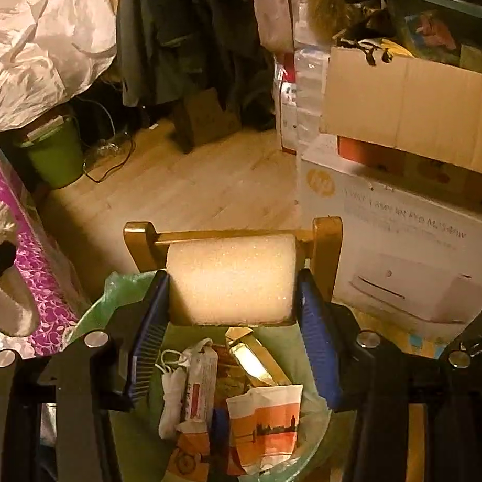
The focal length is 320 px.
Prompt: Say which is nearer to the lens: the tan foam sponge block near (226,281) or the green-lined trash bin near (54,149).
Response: the tan foam sponge block

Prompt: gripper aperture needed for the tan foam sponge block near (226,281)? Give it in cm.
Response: 4.7 centimeters

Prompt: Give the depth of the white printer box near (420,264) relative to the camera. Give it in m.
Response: 0.563 meters

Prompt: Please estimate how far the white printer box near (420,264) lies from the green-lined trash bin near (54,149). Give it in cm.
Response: 143.8 centimeters

